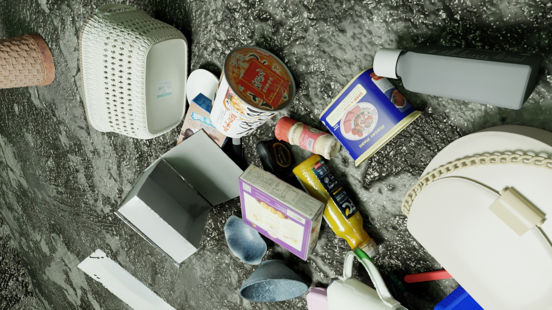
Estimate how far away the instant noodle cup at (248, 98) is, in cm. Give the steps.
Opposite edges: (244, 46), (244, 136)
True size ≈ 15.1 cm
Apparent size = 136 - 46 = 90 px
Focal length ≈ 400 px
Depth = focal length × true size / apparent size = 400 × 15.1 / 90 = 67.1 cm
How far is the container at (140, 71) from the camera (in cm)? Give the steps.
Opposite edges: (131, 5), (132, 137)
True size ≈ 25.7 cm
Apparent size = √((132 - 131)² + (137 - 5)²) = 132 px
Depth = focal length × true size / apparent size = 400 × 25.7 / 132 = 77.9 cm
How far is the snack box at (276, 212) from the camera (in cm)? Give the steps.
Opposite edges: (238, 186), (318, 233)
True size ≈ 16.1 cm
Apparent size = √((318 - 238)² + (233 - 186)²) = 93 px
Depth = focal length × true size / apparent size = 400 × 16.1 / 93 = 69.2 cm
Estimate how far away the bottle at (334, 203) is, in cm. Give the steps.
Opposite edges: (304, 160), (370, 256)
True size ≈ 19.3 cm
Apparent size = √((370 - 304)² + (256 - 160)²) = 116 px
Depth = focal length × true size / apparent size = 400 × 19.3 / 116 = 66.6 cm
